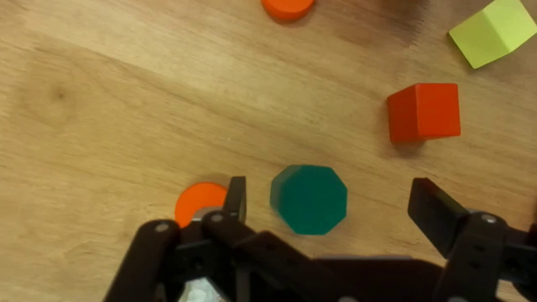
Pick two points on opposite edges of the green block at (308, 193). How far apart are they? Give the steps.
Real span ~ 3.6 cm
Edges: (307, 234), (310, 165)
Apparent span = sqrt((310 - 307)**2 + (234 - 165)**2) = 69 px
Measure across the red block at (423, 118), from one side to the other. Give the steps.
Real span ~ 3.3 cm
Edges: (421, 83), (425, 139)
Apparent span = sqrt((425 - 421)**2 + (139 - 83)**2) = 56 px
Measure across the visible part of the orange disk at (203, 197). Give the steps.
Real span ~ 3.3 cm
Edges: (174, 214), (224, 186)
Apparent span = sqrt((224 - 174)**2 + (214 - 186)**2) = 57 px
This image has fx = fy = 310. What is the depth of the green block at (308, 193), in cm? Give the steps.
Distance from the camera = focal length * real span / apparent span = 310 * 3.6 / 69 = 16.2 cm
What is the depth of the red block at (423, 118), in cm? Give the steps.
Distance from the camera = focal length * real span / apparent span = 310 * 3.3 / 56 = 18.3 cm
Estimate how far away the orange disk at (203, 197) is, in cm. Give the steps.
Distance from the camera = focal length * real span / apparent span = 310 * 3.3 / 57 = 17.9 cm
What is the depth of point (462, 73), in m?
0.226
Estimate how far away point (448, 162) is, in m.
0.219
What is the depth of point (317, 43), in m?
0.211
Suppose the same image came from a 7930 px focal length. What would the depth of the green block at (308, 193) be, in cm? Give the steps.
Distance from the camera = focal length * real span / apparent span = 7930 * 3.6 / 69 = 413.7 cm
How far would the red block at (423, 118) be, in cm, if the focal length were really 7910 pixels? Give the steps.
Distance from the camera = focal length * real span / apparent span = 7910 * 3.3 / 56 = 466.1 cm
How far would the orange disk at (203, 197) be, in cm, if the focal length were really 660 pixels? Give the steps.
Distance from the camera = focal length * real span / apparent span = 660 * 3.3 / 57 = 38.2 cm
